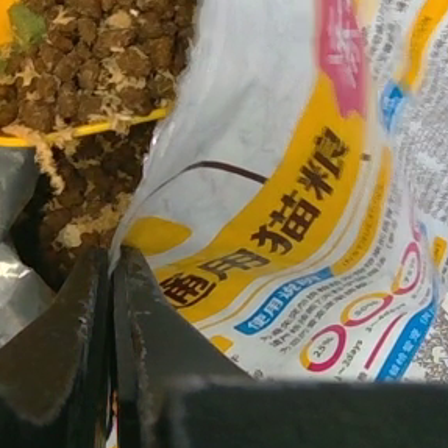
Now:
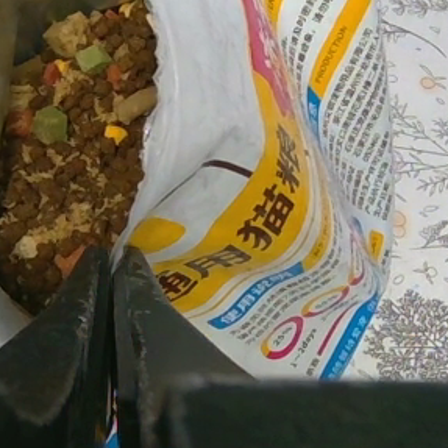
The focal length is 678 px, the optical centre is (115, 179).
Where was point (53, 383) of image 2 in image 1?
on the gripper
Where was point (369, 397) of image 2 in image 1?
on the gripper
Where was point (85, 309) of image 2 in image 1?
on the gripper
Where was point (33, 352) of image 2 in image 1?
on the gripper
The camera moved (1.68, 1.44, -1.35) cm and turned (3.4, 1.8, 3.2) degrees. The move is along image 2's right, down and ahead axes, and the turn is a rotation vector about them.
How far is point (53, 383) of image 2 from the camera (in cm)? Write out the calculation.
In image 1: it moves with the camera, so can't triangulate
Depth by eye: about 7.7 cm
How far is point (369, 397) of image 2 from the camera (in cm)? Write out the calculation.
In image 1: it moves with the camera, so can't triangulate
Depth by eye: about 3.4 cm
